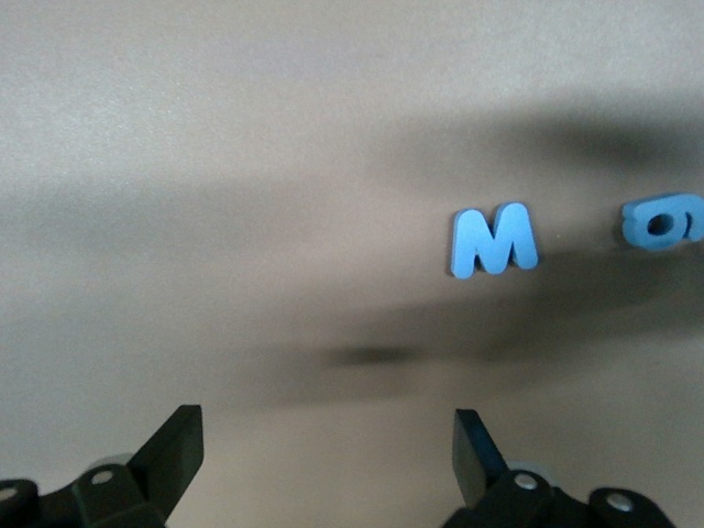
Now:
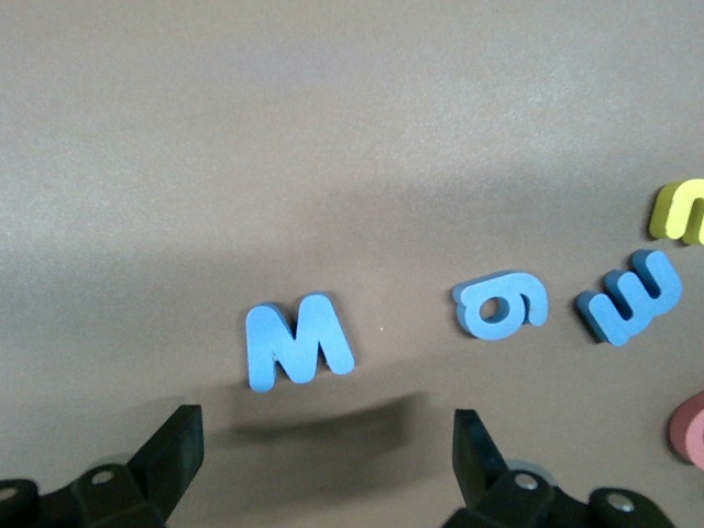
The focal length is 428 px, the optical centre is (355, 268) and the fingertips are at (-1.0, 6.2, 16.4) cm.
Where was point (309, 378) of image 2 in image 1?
[500, 271]
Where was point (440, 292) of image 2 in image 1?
[613, 207]
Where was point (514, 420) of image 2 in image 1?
[666, 313]
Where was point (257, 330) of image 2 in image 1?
[466, 229]
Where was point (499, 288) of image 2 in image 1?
[668, 207]
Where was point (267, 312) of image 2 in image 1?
[476, 215]
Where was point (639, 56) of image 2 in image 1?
out of view
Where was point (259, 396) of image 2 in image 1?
[456, 283]
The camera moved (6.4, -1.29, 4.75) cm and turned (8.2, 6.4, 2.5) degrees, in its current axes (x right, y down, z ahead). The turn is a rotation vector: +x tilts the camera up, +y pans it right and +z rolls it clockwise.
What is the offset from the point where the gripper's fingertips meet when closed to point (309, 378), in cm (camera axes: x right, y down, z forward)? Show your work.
In image 1: (500, 271)
Lens distortion: small
Without the rotation = (500, 271) rotated by (-8.2, -6.4, -2.5) degrees = (451, 327)
Shift in x = 451 - 309 = 142 px
Pixels from centre = 451 - 355 = 96 px
Depth = (focal length * move right - pixels from centre * move ahead) / shift = (428 * 6.4 - 96 * 4.75) / 142 = (2739.2 - 456) / 142 = 2283.2 / 142 = 16.1 cm
Right of the camera = (x - centre x) * depth / focal length = (309 - 355) * 16.1 / 428 = -1.7 cm
Down from the camera = (y - centre y) * depth / focal length = (378 - 268) * 16.1 / 428 = 4.1 cm
Offset = (right, down, depth) - fingertips = (-1.7, 4.1, 16.1) - (-1.0, 6.2, 16.4) = (-0.7, -2.1, -0.3) cm
Would the fingertips close on that exact spot? no
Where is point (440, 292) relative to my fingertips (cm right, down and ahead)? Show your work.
In image 1: (613, 207)
Lens distortion: small
Without the rotation = (613, 207) rotated by (-8.2, -6.4, -2.5) degrees = (548, 261)
Shift in x = 548 - 440 = 108 px
Pixels from centre = 548 - 355 = 193 px
Depth = (focal length * move right - pixels from centre * move ahead) / shift = (428 * 6.4 - 193 * 4.75) / 108 = (2739.2 - 916.75) / 108 = 1822.45 / 108 = 16.9 cm
Right of the camera = (x - centre x) * depth / focal length = (440 - 355) * 16.9 / 428 = 3.4 cm
Down from the camera = (y - centre y) * depth / focal length = (292 - 268) * 16.9 / 428 = 0.9 cm
Offset = (right, down, depth) - fingertips = (3.4, 0.9, 16.9) - (-1.0, 6.2, 16.4) = (4.4, -5.3, 0.5) cm
Would the fingertips close on that exact spot? no
